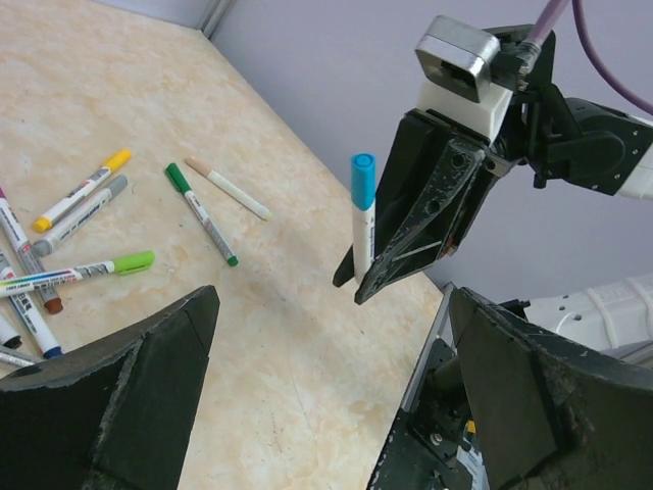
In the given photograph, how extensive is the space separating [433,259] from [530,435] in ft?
0.719

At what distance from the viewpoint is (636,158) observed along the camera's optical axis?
30.6 cm

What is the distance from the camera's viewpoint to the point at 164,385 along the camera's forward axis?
0.104 m

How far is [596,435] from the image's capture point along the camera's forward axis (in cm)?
6.6

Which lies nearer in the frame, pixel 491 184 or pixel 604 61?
pixel 491 184

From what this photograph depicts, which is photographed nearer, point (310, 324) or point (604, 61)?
point (310, 324)

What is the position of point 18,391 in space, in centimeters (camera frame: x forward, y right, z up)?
(5.6, -4.5, -2.1)

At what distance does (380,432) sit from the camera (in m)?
0.409

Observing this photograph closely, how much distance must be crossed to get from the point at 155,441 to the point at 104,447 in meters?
0.023

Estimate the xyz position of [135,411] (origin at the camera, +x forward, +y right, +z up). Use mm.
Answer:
(89, -44, -37)

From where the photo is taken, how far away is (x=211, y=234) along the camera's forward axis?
1.397 feet

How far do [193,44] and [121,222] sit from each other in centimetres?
50.6

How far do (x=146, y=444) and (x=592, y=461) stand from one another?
9.3 cm

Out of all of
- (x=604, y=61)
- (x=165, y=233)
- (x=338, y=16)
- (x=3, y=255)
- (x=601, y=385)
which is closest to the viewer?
(x=601, y=385)

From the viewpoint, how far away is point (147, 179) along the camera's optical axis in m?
0.422

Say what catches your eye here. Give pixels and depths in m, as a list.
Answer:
- scattered white-barrelled marker pens (77, 274): 0.286 m

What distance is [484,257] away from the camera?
0.756m

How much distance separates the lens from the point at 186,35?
733mm
